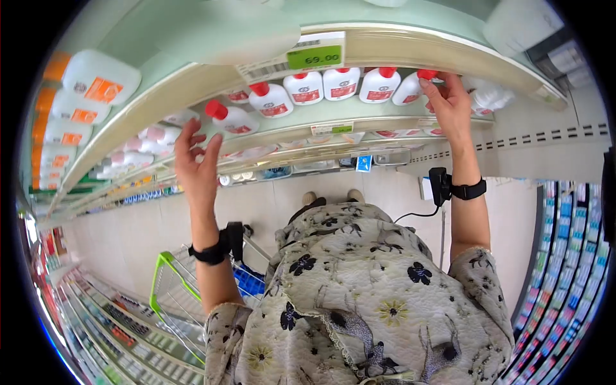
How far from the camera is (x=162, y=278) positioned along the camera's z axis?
1.985 feet

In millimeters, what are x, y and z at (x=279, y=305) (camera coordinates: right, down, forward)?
(-42, 122, 197)

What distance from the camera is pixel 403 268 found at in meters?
0.20

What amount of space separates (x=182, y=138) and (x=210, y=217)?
0.13 metres

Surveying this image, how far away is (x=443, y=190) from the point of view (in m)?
0.30

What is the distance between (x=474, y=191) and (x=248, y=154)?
57.9cm

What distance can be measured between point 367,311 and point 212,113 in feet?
1.04

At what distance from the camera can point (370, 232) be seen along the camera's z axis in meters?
0.30

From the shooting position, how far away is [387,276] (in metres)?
0.20

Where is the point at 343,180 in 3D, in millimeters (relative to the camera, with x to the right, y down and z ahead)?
(167, -104, 1226)

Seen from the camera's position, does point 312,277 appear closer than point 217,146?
Yes

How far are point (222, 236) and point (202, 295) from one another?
12.2 cm

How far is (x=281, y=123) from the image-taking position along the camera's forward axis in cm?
35.2

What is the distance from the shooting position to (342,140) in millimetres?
579

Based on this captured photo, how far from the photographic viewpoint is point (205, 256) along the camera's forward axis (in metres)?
0.28

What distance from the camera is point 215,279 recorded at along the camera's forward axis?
290 millimetres

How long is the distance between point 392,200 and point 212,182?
48.84 inches

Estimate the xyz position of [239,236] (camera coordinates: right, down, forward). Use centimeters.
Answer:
(-14.0, 7.1, 33.5)

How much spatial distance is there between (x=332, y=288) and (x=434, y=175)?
26.4 centimetres
